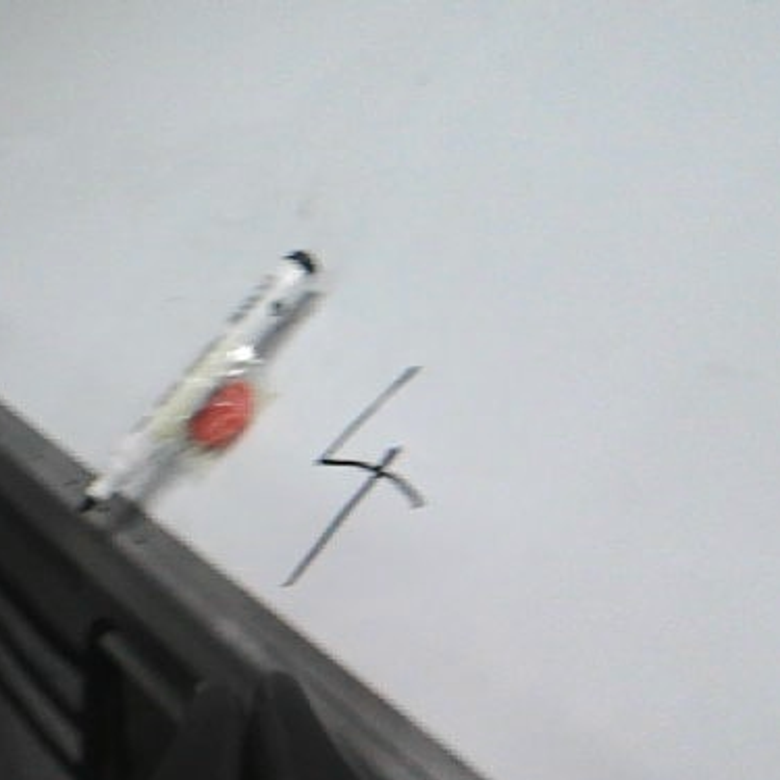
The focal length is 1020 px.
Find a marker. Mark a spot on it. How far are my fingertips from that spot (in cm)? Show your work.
Where the fingertips would meet: pixel (257, 754), depth ≈ 11.7 cm
Marker: pixel (182, 421), depth ≈ 38.9 cm
Ahead = object depth - fingertip depth = 38.9 - 11.7 = 27.2 cm
Right of the fingertips ≈ -2.7 cm
Down from the fingertips ≈ -5.3 cm
Total distance = sqrt(ahead^2 + right^2 + down^2) = sqrt(27.2^2 + (-2.7)^2 + (-5.3)^2) = 27.8 cm
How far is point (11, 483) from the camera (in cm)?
48.1
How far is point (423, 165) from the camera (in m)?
0.409
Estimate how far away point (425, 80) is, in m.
0.436
